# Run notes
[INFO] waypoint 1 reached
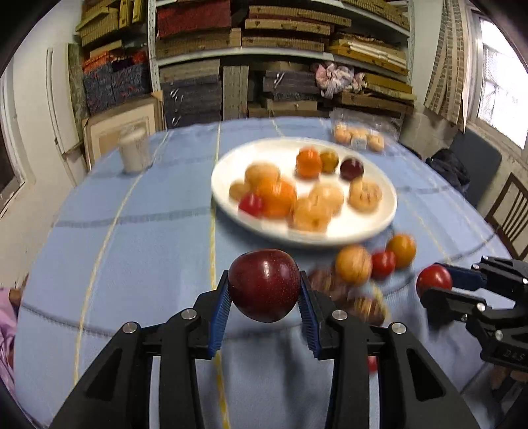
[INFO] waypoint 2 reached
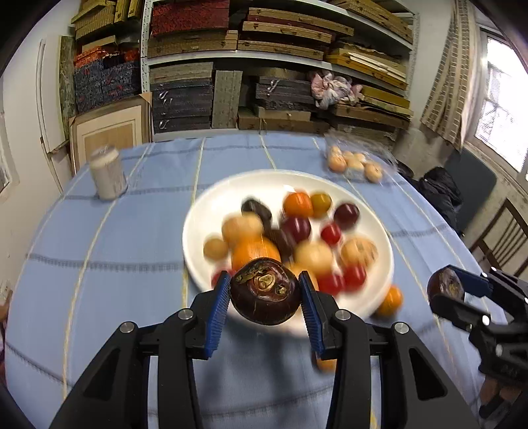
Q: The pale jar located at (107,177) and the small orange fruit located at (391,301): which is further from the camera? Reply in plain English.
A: The pale jar is further away.
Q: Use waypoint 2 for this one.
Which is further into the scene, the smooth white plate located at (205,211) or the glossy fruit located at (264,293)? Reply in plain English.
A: That's the smooth white plate.
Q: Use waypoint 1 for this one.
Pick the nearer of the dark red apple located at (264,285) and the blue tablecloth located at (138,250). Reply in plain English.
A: The dark red apple is closest.
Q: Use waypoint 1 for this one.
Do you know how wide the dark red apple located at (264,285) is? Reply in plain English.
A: It measures about 3.8 centimeters.
